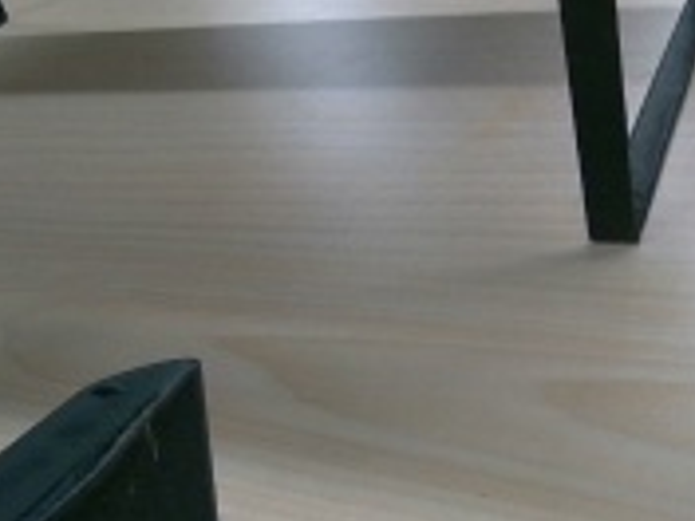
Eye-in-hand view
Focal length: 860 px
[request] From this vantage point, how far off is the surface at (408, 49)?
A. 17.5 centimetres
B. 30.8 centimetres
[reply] B
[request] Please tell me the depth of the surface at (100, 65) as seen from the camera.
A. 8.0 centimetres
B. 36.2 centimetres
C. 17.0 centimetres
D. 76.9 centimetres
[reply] B
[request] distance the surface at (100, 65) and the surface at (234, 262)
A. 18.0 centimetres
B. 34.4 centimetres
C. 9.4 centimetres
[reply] A
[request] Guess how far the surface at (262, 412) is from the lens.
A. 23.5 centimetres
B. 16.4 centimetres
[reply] B
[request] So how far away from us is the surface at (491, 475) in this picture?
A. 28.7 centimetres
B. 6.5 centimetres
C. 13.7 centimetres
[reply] C
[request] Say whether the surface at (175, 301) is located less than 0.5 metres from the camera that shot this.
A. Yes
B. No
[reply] A
